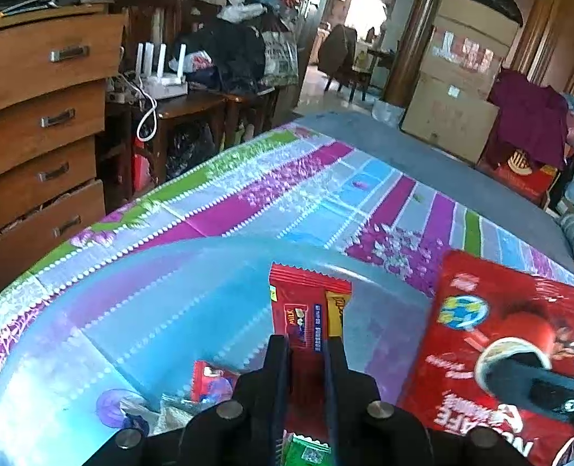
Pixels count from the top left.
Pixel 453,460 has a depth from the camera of 5.5 cm.
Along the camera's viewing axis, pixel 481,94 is 138.8 cm out.
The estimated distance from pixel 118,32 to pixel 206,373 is 87.6 cm.
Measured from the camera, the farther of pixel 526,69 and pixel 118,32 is pixel 526,69.
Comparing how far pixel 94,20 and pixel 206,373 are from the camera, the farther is pixel 94,20.
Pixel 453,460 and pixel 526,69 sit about 225.5 cm from each other.
